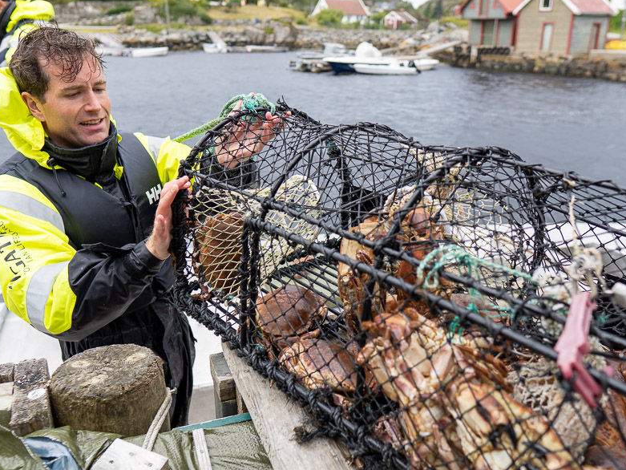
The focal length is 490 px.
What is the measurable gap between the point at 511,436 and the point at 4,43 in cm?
581

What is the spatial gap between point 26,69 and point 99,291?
1044 mm

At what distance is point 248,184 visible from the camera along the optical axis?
6.98 ft

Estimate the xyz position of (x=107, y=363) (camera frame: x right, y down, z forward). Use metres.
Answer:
(-0.80, 0.50, 1.91)

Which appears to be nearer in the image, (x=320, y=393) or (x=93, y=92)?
(x=320, y=393)

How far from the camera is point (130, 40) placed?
49087 mm

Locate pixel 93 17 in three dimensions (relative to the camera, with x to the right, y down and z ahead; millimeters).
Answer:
(-26427, -26207, 58325)

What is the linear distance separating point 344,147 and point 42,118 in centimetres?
136

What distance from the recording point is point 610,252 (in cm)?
243

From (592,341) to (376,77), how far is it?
33.6 m

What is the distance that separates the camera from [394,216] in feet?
4.48

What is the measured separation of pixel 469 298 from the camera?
1777 mm

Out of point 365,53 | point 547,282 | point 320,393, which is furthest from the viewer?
point 365,53

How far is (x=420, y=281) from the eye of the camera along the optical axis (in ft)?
3.86

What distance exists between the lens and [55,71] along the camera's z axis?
2104mm

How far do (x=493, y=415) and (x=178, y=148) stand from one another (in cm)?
225

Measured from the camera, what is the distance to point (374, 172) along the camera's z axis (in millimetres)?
1974

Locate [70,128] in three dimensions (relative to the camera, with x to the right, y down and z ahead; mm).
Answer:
(-1106, -486, 2223)

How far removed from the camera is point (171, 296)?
253cm

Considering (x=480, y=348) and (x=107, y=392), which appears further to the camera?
(x=107, y=392)

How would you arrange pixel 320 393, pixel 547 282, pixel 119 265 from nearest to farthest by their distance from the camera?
pixel 547 282, pixel 320 393, pixel 119 265

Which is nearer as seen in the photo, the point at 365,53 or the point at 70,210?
the point at 70,210

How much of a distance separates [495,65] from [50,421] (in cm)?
3912
